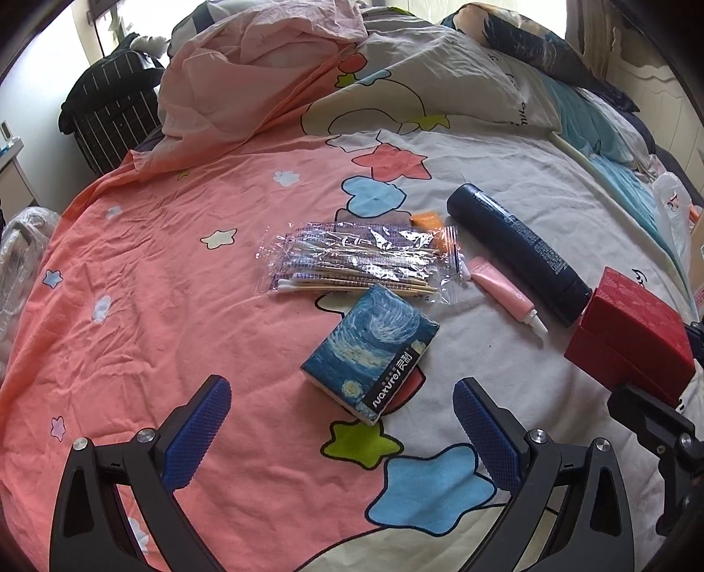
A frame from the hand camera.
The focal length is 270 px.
Of the two upright gridlines in a rule-of-thirds overlay, which one, right or left, is closer to the long dark-blue cylindrical bottle at x=518, y=251?
a. left
b. right
b

Suppose two grippers wait at opposite side edges of the image. Which one, left or right, has the longer reach to the long dark-blue cylindrical bottle at x=518, y=251?
a. right
b. left
b

